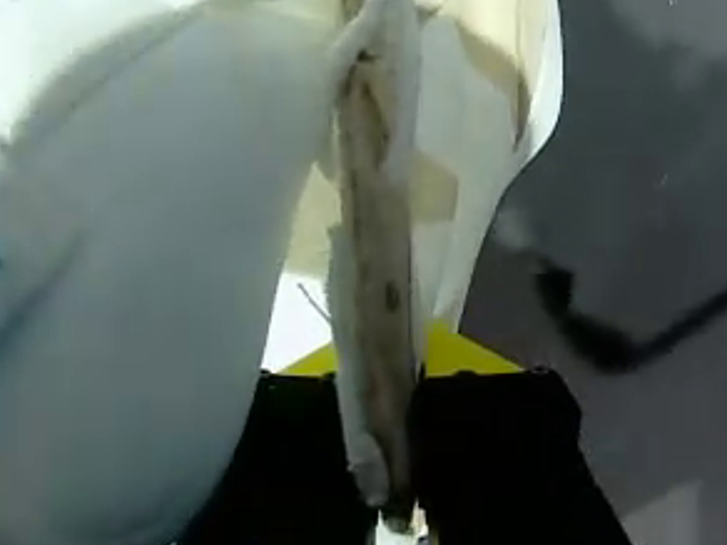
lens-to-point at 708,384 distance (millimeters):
231
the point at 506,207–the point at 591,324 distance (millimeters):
70
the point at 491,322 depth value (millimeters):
232
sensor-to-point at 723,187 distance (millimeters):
202
